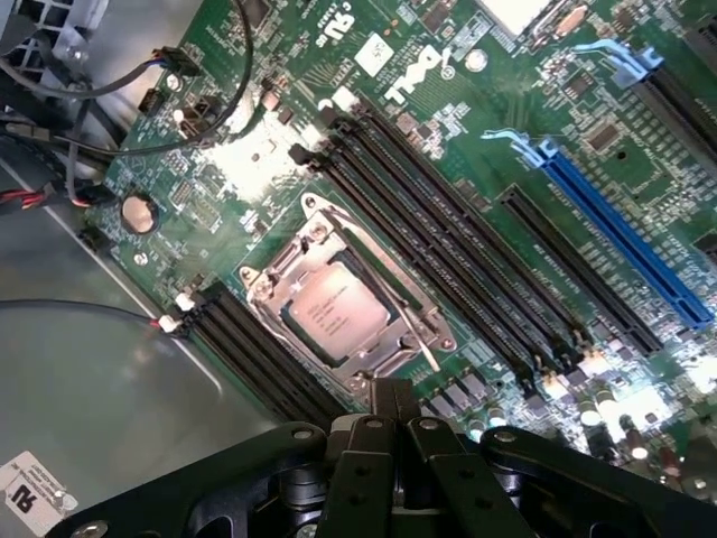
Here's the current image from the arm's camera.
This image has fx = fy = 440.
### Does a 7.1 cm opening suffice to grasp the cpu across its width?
Yep

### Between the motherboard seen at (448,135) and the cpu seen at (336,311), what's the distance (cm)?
9.8 cm

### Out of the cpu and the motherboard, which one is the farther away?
The cpu

